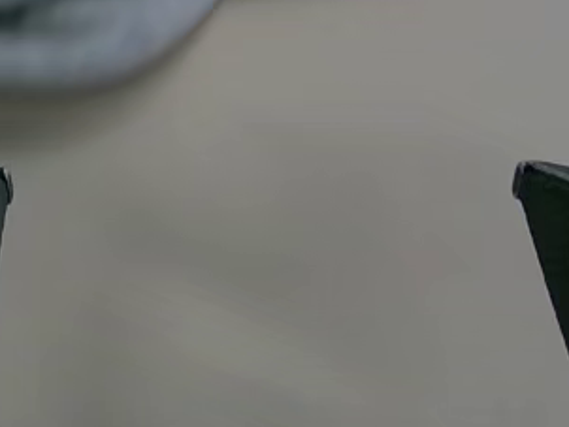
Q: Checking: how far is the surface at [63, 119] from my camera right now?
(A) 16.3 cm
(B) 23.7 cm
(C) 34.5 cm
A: A
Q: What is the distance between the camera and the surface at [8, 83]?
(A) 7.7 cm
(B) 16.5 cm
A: B
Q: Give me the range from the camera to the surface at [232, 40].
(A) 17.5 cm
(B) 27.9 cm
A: A
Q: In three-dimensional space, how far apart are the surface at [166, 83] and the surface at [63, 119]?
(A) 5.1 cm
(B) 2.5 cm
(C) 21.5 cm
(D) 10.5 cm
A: B
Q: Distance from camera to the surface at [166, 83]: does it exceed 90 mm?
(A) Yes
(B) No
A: A
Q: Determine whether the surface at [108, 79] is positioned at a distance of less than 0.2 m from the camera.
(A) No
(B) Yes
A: B
